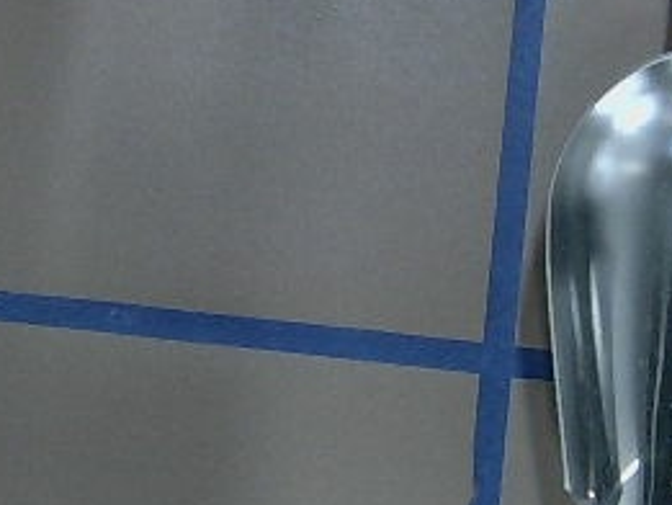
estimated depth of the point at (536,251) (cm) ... 39
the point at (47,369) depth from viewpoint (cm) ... 38
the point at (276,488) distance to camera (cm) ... 37
